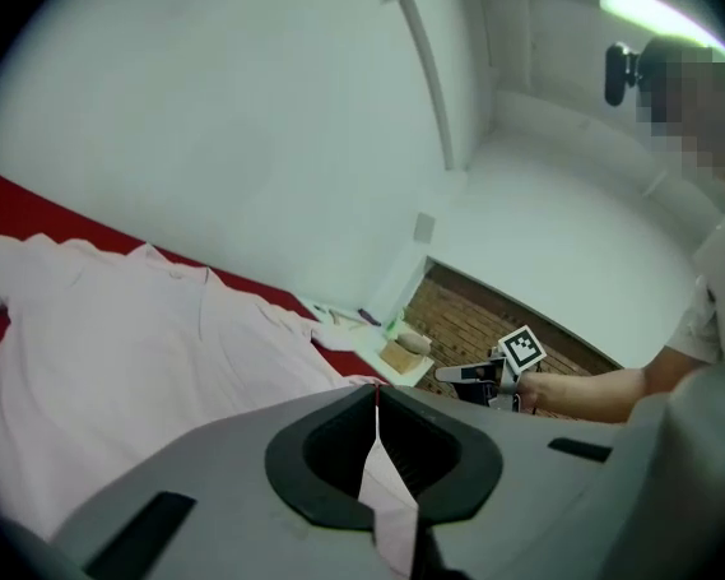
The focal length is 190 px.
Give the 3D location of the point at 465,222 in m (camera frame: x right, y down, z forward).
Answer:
(0.808, -0.538, 1.365)

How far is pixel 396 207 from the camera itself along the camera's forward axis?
1.132 metres

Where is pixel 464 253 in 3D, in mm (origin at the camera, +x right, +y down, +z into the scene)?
(761, -280, 1328)

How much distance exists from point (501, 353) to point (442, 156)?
150.7 centimetres

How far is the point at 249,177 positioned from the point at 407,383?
82.8 centimetres

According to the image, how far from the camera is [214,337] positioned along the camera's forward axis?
27.3 cm

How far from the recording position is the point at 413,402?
82 millimetres

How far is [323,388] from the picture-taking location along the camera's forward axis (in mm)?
337

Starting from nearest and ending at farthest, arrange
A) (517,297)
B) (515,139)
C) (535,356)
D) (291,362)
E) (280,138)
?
(535,356), (291,362), (280,138), (517,297), (515,139)

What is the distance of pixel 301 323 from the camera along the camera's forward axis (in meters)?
0.520

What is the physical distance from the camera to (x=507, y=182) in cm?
126.4

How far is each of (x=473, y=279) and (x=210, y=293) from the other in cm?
147.5

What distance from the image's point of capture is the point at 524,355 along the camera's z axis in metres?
0.252

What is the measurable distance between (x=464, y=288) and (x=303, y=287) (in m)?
1.199

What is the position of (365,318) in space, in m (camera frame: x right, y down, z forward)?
(0.016, 0.186, 1.269)

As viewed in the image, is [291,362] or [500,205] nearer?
[291,362]

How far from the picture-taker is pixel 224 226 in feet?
1.705

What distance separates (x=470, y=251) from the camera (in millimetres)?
1310

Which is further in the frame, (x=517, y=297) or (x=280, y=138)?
(x=517, y=297)

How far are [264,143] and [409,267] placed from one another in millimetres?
1199

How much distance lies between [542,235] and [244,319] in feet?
5.885

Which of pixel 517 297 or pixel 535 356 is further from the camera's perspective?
pixel 517 297

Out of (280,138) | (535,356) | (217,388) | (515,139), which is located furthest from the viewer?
(515,139)
